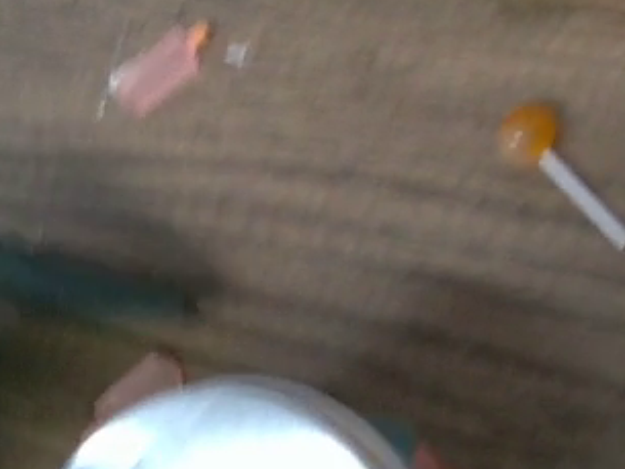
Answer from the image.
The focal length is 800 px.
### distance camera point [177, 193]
~25.0 cm

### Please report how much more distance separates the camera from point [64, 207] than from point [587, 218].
~7.1 cm

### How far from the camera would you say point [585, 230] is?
~19.6 cm

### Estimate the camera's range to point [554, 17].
~21.2 cm

